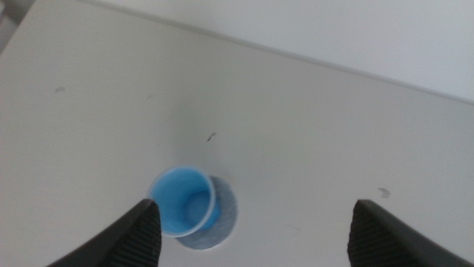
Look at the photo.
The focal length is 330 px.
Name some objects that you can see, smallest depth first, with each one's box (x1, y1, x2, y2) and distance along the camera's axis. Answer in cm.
gray round coaster: [176, 177, 237, 250]; 38.4 cm
blue cup: [148, 167, 220, 237]; 39.5 cm

